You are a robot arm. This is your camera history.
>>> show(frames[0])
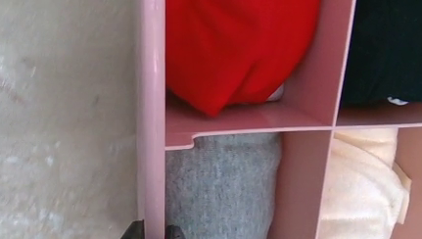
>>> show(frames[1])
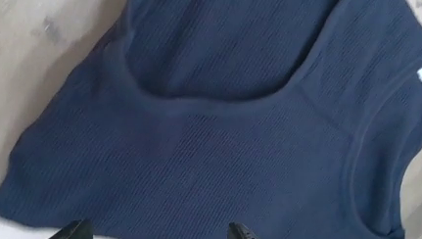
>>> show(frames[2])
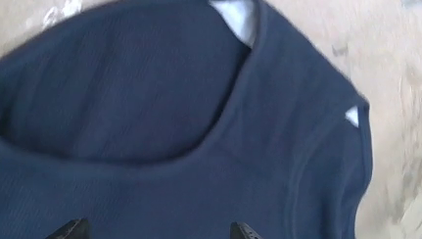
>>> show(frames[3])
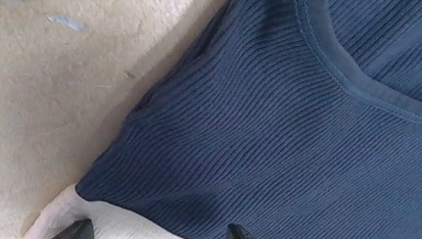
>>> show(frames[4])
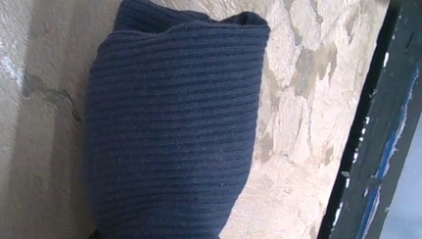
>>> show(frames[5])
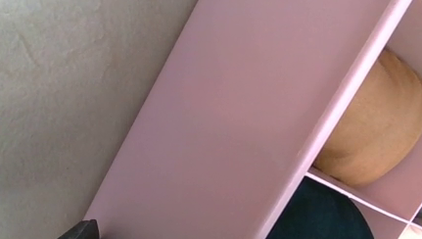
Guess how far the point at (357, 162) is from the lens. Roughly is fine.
It's 20 cm away.
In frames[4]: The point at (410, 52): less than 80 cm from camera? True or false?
True
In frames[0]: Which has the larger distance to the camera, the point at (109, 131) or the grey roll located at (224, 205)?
That would be the point at (109, 131).
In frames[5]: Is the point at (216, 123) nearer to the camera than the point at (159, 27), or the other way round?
The point at (216, 123).
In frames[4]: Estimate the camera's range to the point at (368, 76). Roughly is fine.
That's 31 cm.
